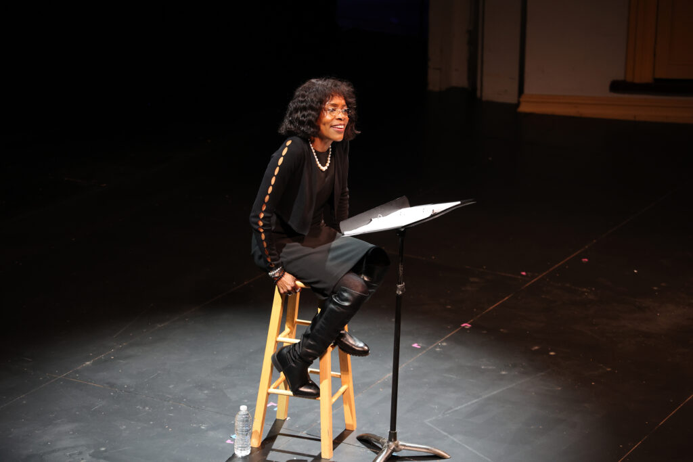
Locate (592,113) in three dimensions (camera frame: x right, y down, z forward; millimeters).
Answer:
(2481, -1188, 18672)

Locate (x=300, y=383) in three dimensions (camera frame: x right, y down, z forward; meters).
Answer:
(-0.18, 0.59, 7.16)

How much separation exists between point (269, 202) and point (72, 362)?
2.26 metres

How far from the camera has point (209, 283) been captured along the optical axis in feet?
35.0

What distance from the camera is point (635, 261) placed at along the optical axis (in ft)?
36.8

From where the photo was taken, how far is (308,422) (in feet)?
25.4

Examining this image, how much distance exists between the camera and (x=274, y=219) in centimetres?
711

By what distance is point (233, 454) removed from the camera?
7.25 m

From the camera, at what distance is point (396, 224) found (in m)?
6.43

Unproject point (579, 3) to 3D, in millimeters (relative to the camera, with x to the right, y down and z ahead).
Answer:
(2314, -2257, 18375)

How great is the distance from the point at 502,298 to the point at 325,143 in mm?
3253

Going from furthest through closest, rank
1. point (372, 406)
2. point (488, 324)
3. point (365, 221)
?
1. point (488, 324)
2. point (372, 406)
3. point (365, 221)

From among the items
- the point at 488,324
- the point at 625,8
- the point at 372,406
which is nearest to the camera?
the point at 372,406

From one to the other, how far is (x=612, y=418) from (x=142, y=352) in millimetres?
2443

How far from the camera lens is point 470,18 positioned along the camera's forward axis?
67.2ft

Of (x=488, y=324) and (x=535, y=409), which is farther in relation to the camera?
(x=488, y=324)

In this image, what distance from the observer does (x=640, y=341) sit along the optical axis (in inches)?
360

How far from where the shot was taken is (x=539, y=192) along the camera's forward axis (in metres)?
14.0

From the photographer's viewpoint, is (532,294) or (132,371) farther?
(532,294)

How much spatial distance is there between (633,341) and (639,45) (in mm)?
9420

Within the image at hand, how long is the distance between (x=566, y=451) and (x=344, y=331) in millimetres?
997

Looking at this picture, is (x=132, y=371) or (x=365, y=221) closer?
(x=365, y=221)

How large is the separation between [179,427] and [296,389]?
0.69m
